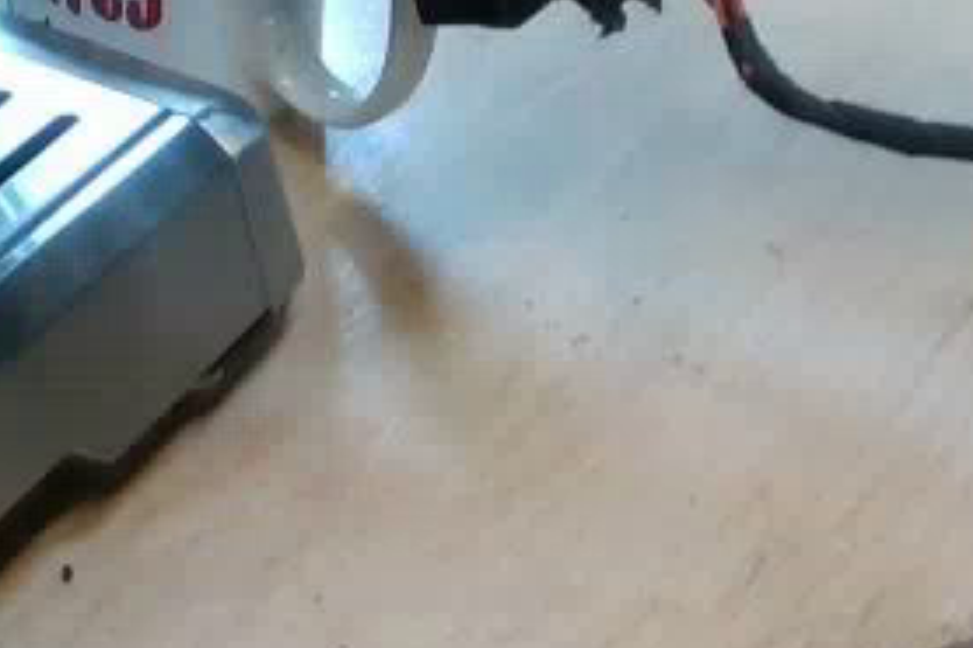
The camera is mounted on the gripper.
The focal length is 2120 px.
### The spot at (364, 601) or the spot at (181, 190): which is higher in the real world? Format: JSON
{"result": "spot at (181, 190)"}

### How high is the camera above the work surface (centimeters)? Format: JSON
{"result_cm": 27.8}

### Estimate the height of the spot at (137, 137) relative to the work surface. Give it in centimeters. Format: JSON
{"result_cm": 5.6}

